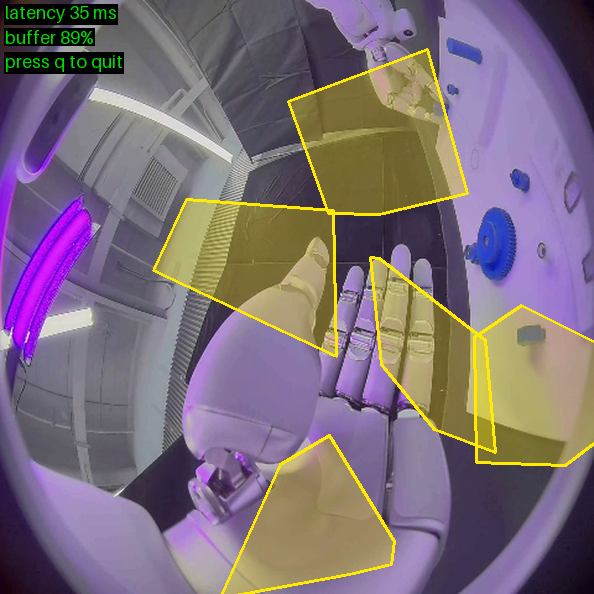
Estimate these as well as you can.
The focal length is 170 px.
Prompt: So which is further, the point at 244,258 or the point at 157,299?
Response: The point at 157,299

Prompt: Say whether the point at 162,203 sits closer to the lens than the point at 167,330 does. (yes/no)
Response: No

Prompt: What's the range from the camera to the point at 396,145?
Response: ~0.77 m

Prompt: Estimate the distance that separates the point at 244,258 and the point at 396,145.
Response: ~1.13 m

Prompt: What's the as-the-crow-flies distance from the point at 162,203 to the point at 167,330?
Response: ~1.24 m

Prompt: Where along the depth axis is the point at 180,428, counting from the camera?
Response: ~0.90 m

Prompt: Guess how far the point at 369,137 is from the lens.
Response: ~0.87 m

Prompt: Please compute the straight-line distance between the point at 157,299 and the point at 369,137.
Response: ~2.20 m

